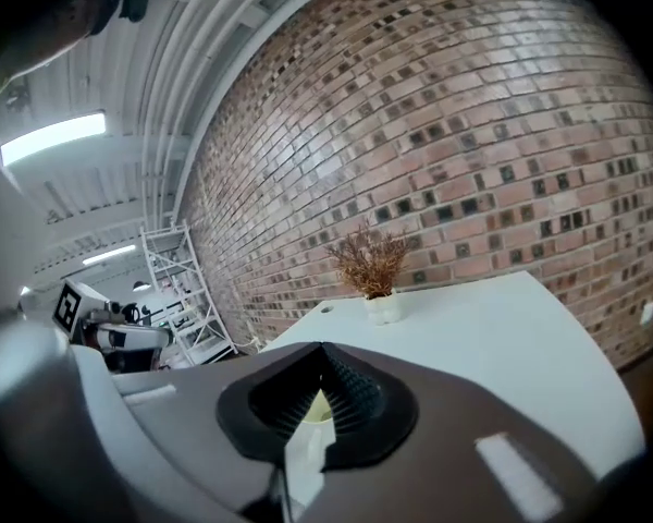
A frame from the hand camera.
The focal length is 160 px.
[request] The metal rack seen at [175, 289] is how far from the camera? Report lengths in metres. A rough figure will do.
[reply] Its depth is about 1.88 metres.
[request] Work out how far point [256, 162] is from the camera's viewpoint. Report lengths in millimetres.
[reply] 801 millimetres.
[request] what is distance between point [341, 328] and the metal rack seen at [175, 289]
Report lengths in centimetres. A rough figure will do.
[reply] About 264 centimetres.
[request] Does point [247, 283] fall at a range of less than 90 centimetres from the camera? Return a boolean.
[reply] false
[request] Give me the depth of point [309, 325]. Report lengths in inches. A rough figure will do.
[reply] Around 23 inches.
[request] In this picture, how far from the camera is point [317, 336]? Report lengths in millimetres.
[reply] Maybe 493 millimetres.
